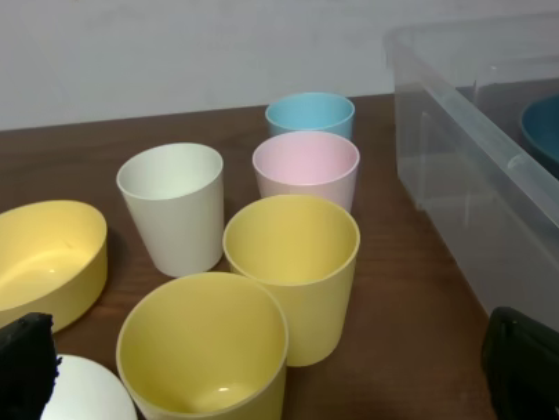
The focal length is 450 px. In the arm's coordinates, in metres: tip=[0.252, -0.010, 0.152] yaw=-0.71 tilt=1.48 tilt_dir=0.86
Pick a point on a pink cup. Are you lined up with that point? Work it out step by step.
Pink cup: pixel (307, 160)
Where the gripper would land if it went straight down: below the picture
Offset right in the picture ≈ 0.031 m
Offset up in the picture ≈ 0.247 m
Picture right, in the arm's axes = (cos(yaw), sin(yaw)) = (cos(-0.71), sin(-0.71)) = (0.758, -0.652)
Picture up, in the arm's axes = (-sin(yaw), cos(yaw)) = (0.652, 0.758)
Move = offset right × picture right + offset up × picture up = 0.031 × (0.758, -0.652) + 0.247 × (0.652, 0.758) = (0.185, 0.167) m
Goal = tip + move = (0.252, -0.010) + (0.185, 0.167) = (0.437, 0.157) m
Length of the move = √(0.185² + 0.167²) = 0.249 m
Lined up (within 0.02 m)? 0.249 ≥ 0.02, so no
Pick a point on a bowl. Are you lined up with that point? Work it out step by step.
Bowl: pixel (22, 265)
Where the gripper would land if it went straight down: below the picture
Offset right in the picture ≈ -0.207 m
Offset up in the picture ≈ 0.213 m
Picture right, in the arm's axes = (cos(yaw), sin(yaw)) = (cos(-0.71), sin(-0.71)) = (0.758, -0.652)
Picture up, in the arm's axes = (-sin(yaw), cos(yaw)) = (0.652, 0.758)
Move = offset right × picture right + offset up × picture up = -0.207 × (0.758, -0.652) + 0.213 × (0.652, 0.758) = (-0.018, 0.296) m
Goal = tip + move = (0.252, -0.010) + (-0.018, 0.296) = (0.234, 0.286) m
Length of the move = √((-0.018)² + 0.296²) = 0.297 m
Lined up (within 0.02 m)? 0.297 ≥ 0.02, so no
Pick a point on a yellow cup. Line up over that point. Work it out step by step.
Yellow cup: pixel (291, 236)
Where the gripper would land if it went straight down: below the picture
Offset right in the picture ≈ 0.014 m
Offset up in the picture ≈ 0.166 m
Picture right, in the arm's axes = (cos(yaw), sin(yaw)) = (cos(-0.71), sin(-0.71)) = (0.758, -0.652)
Picture up, in the arm's axes = (-sin(yaw), cos(yaw)) = (0.652, 0.758)
Move = offset right × picture right + offset up × picture up = 0.014 × (0.758, -0.652) + 0.166 × (0.652, 0.758) = (0.119, 0.117) m
Goal = tip + move = (0.252, -0.010) + (0.119, 0.117) = (0.371, 0.107) m
Length of the move = √(0.119² + 0.117²) = 0.167 m
Lined up already (within 0.02 m)? 0.167 ≥ 0.02, so no
